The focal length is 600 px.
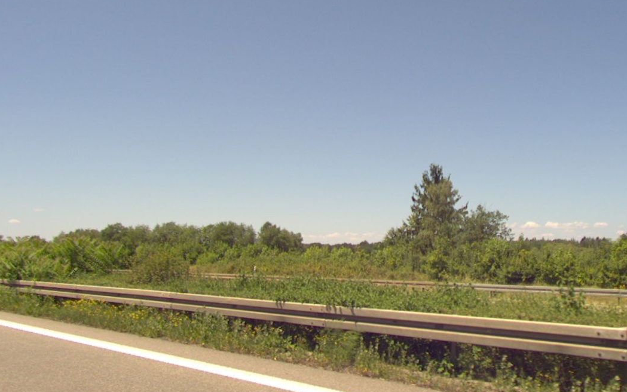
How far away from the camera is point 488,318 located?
6152 millimetres

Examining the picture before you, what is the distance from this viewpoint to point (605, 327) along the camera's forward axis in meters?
5.25

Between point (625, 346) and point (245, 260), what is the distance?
4796 cm

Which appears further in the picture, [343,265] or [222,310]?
[343,265]

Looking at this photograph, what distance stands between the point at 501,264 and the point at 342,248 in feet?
52.5

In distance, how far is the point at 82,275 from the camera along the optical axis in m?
17.1

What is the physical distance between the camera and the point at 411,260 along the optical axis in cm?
4115

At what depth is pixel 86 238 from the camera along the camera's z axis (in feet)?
59.4

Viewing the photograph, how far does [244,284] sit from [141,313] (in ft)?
6.34

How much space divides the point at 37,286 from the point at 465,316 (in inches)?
481

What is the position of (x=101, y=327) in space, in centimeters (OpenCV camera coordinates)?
(-402, 245, 1168)

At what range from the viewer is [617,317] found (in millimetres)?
6166

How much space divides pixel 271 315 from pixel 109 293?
5.08 metres

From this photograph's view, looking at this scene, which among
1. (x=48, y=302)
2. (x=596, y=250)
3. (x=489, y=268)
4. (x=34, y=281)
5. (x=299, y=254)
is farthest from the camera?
(x=299, y=254)

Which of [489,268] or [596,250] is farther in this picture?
[489,268]

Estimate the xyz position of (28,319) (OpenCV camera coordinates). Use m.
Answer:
(-6.29, 2.70, 13.77)

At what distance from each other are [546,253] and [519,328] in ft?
102

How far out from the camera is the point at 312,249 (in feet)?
165

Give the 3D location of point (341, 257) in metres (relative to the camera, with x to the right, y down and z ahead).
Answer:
(2.30, 4.77, 47.06)

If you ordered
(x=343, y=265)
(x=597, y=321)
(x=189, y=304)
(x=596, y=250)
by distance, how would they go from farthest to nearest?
(x=343, y=265) → (x=596, y=250) → (x=189, y=304) → (x=597, y=321)

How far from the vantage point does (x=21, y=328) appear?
12028 mm

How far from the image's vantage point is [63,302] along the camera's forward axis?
14.9 m
